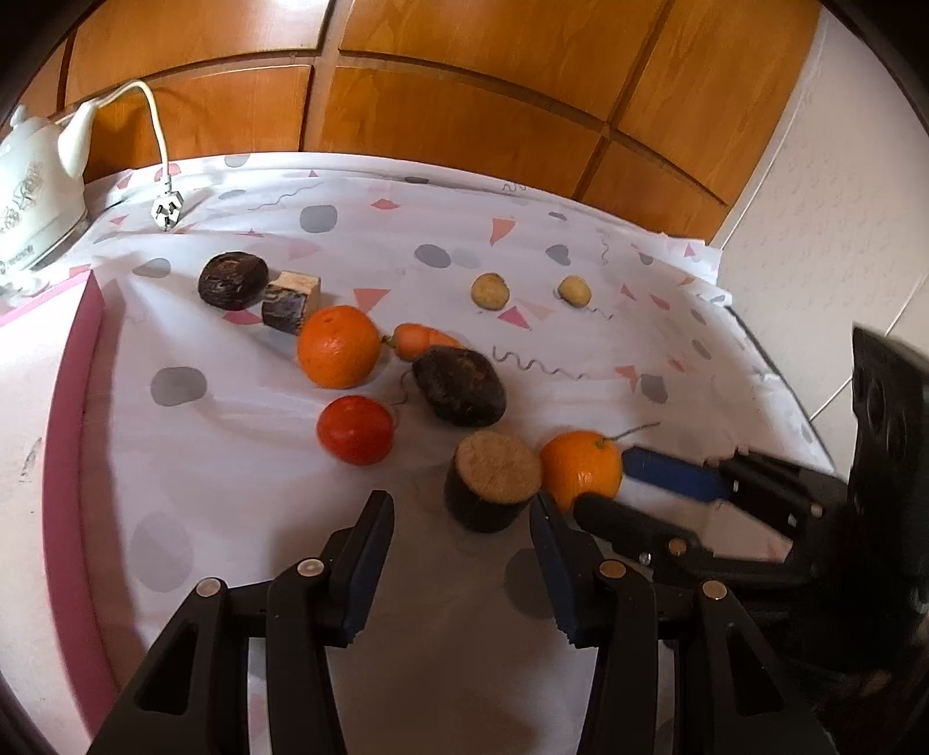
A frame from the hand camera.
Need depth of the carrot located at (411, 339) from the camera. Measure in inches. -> 7.1 inches
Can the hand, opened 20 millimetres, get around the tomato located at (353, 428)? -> no
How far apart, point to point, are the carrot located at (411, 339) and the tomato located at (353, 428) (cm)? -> 6.8 centimetres
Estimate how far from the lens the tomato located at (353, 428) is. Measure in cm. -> 12.8 centimetres
